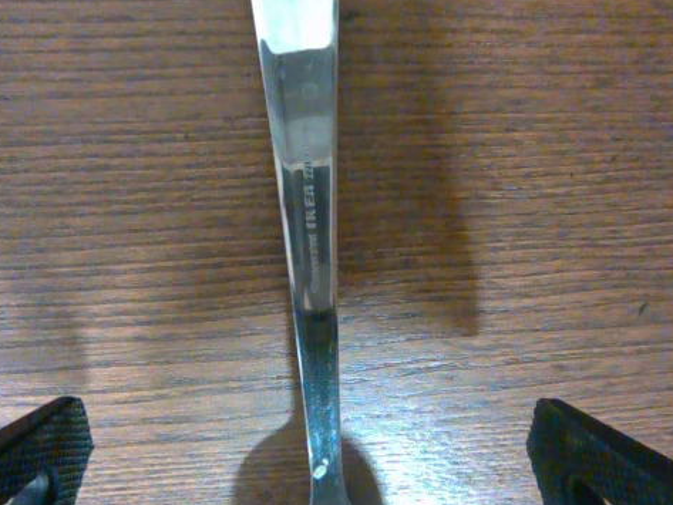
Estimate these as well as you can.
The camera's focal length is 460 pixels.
Prompt: Are the camera and the spot at 121,263 separated by more than 2 inches?
Response: yes

Prompt: Does the spot at 127,296 sit beyond the 9 inches mark from the camera?
Response: no

Prompt: What's the distance to the spot at 125,307 from the camera position? In inches, please. Roughly is fine.
Response: Around 4 inches.

Prompt: i need the depth for the spot at 495,59
In inches, please. Roughly is fine.
Response: 4 inches from the camera.

